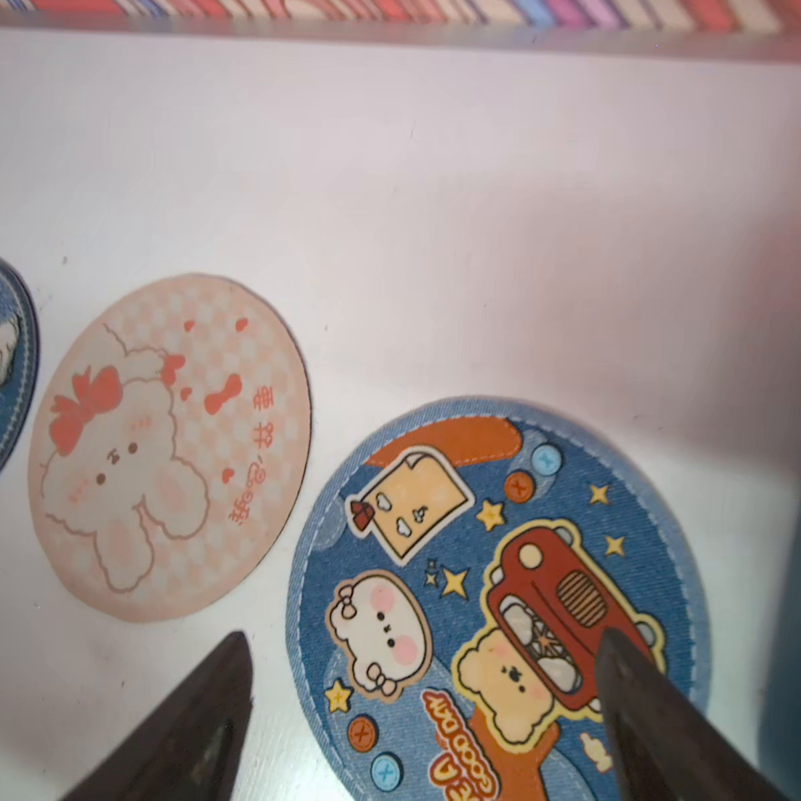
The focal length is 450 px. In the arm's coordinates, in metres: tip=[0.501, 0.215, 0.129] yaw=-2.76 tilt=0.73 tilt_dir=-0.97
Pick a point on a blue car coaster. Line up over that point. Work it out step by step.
Blue car coaster: at (496, 555)
Going straight down, the gripper lands at: (478, 586)
Gap right in the image ≈ 0.008 m
Gap up in the image ≈ 0.013 m
Image right, in the arm's axes = (cos(yaw), sin(yaw)) = (cos(-2.76), sin(-2.76)) = (-0.928, -0.372)
Image up, in the arm's axes = (-sin(yaw), cos(yaw)) = (0.372, -0.928)
Move = gap right × image right + gap up × image up = 0.008 × (-0.928, -0.372) + 0.013 × (0.372, -0.928) = (-0.003, -0.015) m
Goal = tip + move = (0.501, 0.215) + (-0.003, -0.015) = (0.498, 0.200) m
Distance to move = √((-0.003)² + (-0.015)²) = 0.015 m
Already lined up (within 0.02 m)? 0.015 < 0.02, so yes
